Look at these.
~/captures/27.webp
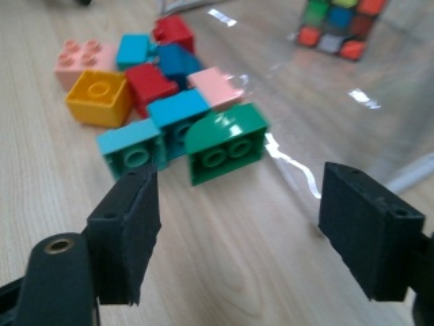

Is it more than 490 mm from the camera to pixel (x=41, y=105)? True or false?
false
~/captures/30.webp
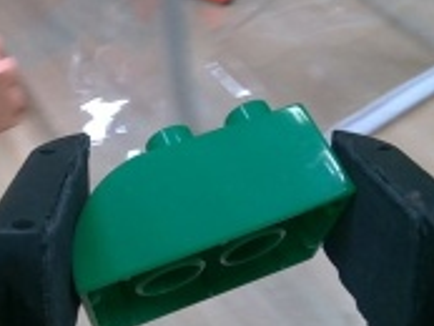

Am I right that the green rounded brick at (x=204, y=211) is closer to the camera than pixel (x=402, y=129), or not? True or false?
true
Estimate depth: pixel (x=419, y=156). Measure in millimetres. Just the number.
239
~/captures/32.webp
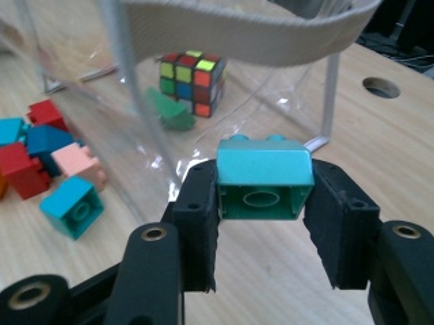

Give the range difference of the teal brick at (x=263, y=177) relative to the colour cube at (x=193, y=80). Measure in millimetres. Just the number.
-196
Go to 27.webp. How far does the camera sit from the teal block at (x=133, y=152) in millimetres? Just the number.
158
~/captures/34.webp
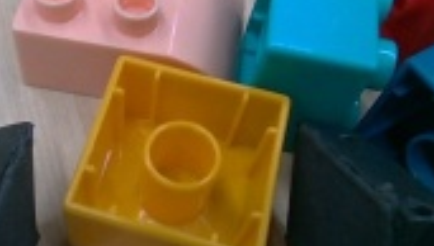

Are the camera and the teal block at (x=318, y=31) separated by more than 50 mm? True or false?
true
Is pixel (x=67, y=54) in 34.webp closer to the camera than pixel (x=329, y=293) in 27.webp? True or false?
true
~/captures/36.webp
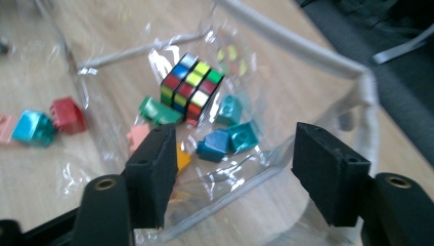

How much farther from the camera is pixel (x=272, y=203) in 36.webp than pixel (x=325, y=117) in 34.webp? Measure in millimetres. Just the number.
177
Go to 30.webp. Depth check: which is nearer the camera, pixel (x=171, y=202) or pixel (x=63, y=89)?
pixel (x=171, y=202)
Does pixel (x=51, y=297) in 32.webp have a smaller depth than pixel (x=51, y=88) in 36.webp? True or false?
true
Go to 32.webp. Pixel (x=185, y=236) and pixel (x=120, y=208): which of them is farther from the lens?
pixel (x=120, y=208)
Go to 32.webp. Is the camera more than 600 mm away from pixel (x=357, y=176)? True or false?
false
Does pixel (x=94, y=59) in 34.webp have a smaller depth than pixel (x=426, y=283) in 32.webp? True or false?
false
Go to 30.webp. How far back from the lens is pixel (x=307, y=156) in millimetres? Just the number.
90
